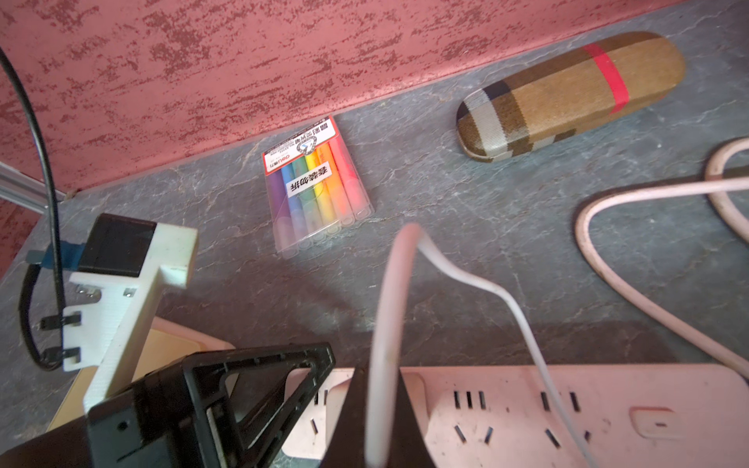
> Does the marker pack seen at 318,199 measure wider than 2 inches across? Yes or no?
Yes
> What depth does the camera see the marker pack seen at 318,199 at?
10.1 inches
